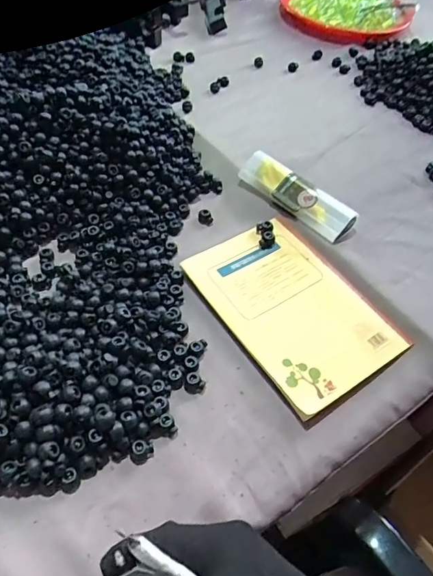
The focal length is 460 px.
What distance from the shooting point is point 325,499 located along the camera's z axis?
2.433ft

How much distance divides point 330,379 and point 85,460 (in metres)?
0.22

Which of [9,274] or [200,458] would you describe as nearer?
[200,458]

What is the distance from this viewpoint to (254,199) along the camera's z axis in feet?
1.89

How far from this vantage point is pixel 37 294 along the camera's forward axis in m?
0.46

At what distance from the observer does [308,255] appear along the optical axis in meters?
0.52

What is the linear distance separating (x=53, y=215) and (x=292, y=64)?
1.670 feet

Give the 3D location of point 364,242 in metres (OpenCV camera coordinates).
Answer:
(0.170, -0.053, 0.535)

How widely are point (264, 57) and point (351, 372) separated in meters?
0.62

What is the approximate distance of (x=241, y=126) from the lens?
0.68m

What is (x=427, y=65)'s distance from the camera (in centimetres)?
74.2

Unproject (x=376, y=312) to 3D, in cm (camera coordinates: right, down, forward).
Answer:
(16.4, 2.5, 47.8)

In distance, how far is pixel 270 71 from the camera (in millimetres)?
789

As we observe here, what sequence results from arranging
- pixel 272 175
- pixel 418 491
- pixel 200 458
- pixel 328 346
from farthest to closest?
pixel 418 491, pixel 272 175, pixel 328 346, pixel 200 458

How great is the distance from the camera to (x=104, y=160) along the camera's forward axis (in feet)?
1.78

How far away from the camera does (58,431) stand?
363mm

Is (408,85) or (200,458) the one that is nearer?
(200,458)

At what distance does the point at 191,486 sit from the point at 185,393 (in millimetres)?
80

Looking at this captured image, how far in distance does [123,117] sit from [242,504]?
453 millimetres

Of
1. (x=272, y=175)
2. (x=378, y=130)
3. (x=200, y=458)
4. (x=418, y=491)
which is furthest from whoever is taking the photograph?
(x=418, y=491)

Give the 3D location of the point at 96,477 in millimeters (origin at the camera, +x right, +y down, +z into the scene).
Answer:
(-97, 153, 373)

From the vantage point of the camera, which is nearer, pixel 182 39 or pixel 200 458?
pixel 200 458

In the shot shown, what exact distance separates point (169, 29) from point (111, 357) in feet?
2.42
